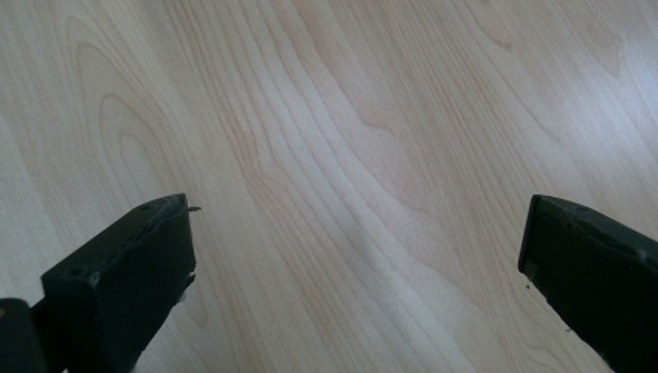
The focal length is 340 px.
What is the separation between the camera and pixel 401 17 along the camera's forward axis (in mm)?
199

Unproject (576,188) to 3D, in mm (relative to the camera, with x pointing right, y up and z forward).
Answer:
(151, -2, 203)

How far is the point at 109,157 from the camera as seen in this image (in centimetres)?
16.6

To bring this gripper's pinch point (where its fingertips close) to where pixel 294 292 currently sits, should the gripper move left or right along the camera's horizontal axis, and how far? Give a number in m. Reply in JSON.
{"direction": "left", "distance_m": 0.026}

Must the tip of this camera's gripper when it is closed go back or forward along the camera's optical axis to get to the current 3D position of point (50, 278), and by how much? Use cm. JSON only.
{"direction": "back", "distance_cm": 5.8}

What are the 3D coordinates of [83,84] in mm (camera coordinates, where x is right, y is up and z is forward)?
(-124, 51, 168)

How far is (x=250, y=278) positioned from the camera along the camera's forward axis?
170mm

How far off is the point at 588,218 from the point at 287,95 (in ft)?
0.482

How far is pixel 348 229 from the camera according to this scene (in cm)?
18.0

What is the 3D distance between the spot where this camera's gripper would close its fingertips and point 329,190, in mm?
69

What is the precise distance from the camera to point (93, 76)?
6.68 inches

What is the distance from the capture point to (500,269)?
190 millimetres

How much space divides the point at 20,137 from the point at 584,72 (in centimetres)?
32.0

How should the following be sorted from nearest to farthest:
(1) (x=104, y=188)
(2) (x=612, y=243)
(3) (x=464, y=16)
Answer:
(2) (x=612, y=243), (1) (x=104, y=188), (3) (x=464, y=16)

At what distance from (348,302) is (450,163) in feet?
0.315

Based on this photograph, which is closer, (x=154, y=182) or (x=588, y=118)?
(x=154, y=182)

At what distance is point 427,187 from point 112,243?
15.8cm

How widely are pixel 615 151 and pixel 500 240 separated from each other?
0.099 metres

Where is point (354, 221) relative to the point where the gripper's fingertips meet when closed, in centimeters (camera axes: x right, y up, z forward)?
(0.5, -1.2, 6.8)

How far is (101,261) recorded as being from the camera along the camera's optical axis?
2.32 inches

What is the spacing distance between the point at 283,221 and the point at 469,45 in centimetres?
15.3

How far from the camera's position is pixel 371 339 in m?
0.175

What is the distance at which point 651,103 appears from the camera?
21.9 centimetres

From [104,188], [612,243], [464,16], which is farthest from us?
[464,16]

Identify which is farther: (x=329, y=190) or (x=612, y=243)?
(x=329, y=190)

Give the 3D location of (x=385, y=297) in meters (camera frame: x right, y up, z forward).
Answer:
(0.030, -0.059, 0.179)
